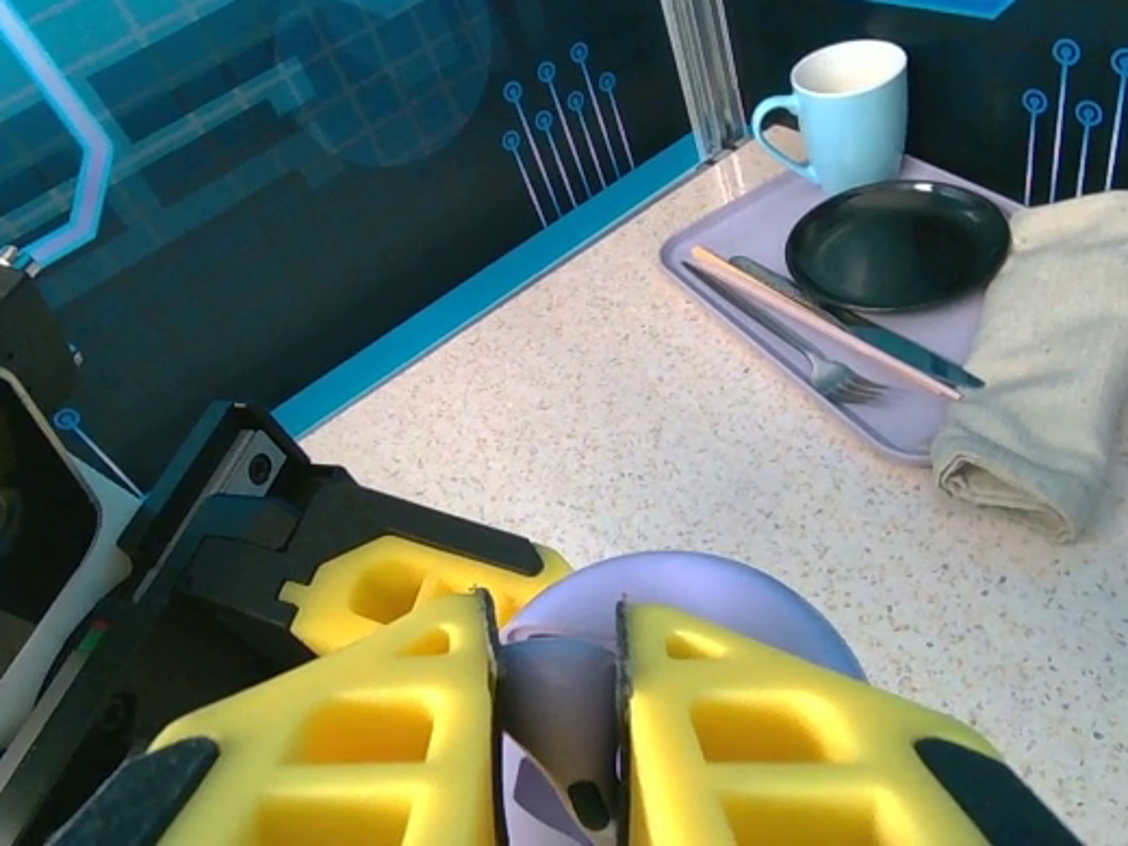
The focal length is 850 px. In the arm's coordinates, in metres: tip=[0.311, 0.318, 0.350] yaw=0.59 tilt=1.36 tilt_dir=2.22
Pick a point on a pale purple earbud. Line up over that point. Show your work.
Pale purple earbud: at (558, 699)
Going straight down, the gripper lands at: (562, 649)
Gap right in the picture: about -0.001 m
Gap up in the picture: about -0.005 m
Picture right, in the arm's axes = (cos(yaw), sin(yaw)) = (cos(0.59), sin(0.59)) = (0.831, 0.556)
Picture up, in the arm's axes = (-sin(yaw), cos(yaw)) = (-0.556, 0.831)
Move = gap right * picture right + gap up * picture up = -0.001 * (0.831, 0.556) + (-0.005) * (-0.556, 0.831) = (0.002, -0.005) m
Goal = tip + move = (0.311, 0.318) + (0.002, -0.005) = (0.313, 0.313) m
Length of the move = sqrt(0.002^2 + (-0.005)^2) = 0.005 m
Lined up before moving (within 0.02 m)? 0.005 < 0.02, so yes
